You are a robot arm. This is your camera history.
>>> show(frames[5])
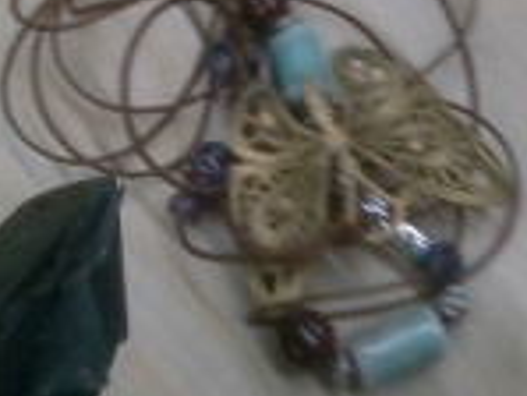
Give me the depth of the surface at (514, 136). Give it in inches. 5.5 inches
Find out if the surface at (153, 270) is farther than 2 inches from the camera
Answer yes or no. yes
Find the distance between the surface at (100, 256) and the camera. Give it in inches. 3.4 inches
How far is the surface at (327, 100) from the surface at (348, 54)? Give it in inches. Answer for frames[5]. 0.6 inches
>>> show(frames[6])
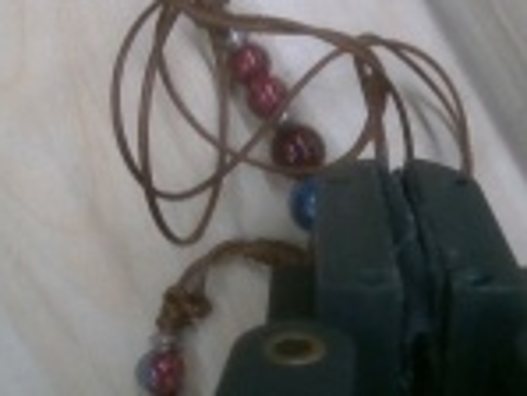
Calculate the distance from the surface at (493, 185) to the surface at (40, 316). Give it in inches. 3.4 inches
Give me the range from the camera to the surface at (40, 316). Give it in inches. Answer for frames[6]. 5.4 inches
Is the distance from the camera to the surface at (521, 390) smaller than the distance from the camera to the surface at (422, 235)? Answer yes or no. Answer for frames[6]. yes
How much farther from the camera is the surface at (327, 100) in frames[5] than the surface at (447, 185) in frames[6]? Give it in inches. 1.4 inches
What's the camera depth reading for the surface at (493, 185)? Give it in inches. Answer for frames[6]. 5.7 inches
